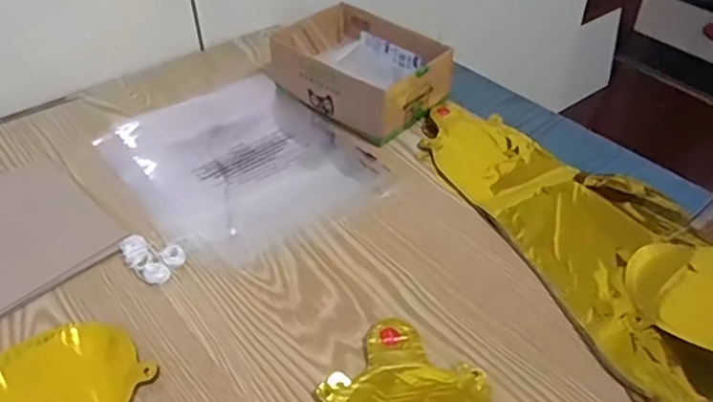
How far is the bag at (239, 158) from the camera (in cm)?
61.5
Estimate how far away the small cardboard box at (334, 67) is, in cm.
69.2
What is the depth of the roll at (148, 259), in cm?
51.7
